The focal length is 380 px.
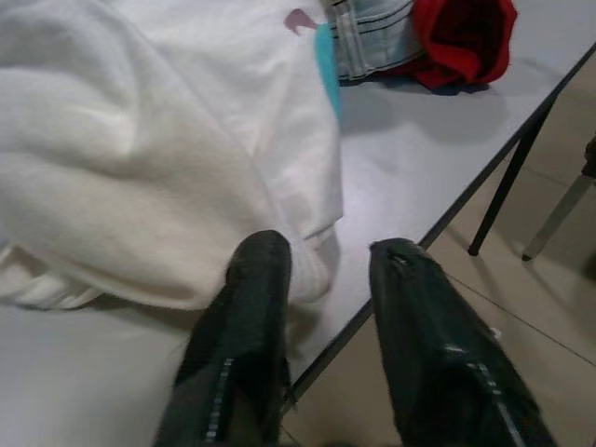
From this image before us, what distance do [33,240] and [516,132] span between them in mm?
249

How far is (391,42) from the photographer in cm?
23.5

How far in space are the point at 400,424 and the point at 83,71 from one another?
0.133 metres

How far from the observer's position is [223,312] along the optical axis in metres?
0.066

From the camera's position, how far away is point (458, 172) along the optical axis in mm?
204

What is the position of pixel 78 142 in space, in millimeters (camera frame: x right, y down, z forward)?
(-69, -26, 115)

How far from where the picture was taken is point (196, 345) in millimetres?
63

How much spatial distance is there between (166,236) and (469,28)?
0.711 feet

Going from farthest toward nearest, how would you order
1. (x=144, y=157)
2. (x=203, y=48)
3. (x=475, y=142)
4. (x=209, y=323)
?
(x=475, y=142), (x=203, y=48), (x=144, y=157), (x=209, y=323)

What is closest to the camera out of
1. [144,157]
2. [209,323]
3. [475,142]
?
[209,323]

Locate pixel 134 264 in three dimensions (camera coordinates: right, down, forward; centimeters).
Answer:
(-5.1, 1.2, 11.6)

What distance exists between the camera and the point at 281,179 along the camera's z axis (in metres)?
0.136

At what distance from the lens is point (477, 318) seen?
0.218 feet

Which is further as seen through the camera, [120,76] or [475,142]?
[475,142]

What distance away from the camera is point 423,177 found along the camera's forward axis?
0.662 feet

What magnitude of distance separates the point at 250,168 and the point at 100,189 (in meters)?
0.048

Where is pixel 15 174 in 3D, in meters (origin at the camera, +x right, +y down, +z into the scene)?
(-0.090, -0.017, 0.117)

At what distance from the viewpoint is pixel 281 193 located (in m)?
0.133

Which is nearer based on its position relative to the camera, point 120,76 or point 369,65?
point 120,76

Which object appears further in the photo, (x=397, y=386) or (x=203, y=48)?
(x=203, y=48)

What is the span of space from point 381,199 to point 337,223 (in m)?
0.028

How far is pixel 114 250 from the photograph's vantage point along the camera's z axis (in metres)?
0.116

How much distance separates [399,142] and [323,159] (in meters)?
0.094
